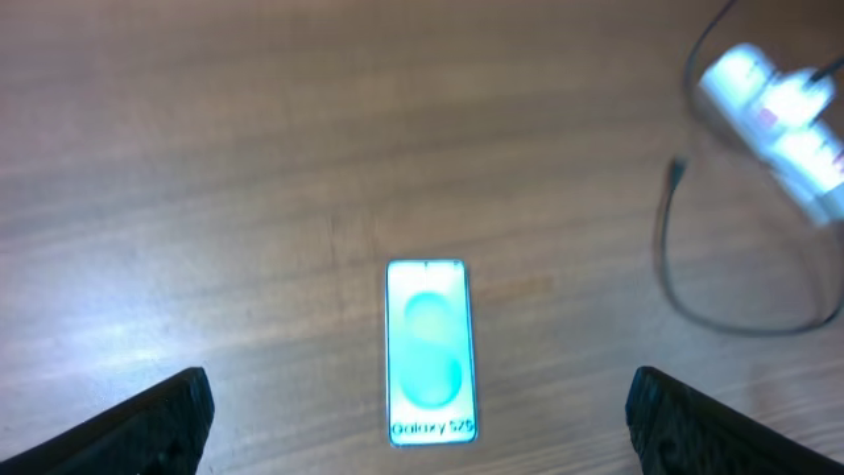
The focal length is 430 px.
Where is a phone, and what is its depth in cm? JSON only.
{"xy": [431, 408], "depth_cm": 34.3}
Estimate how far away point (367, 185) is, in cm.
39.7
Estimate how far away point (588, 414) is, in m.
0.354
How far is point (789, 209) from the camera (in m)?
0.440
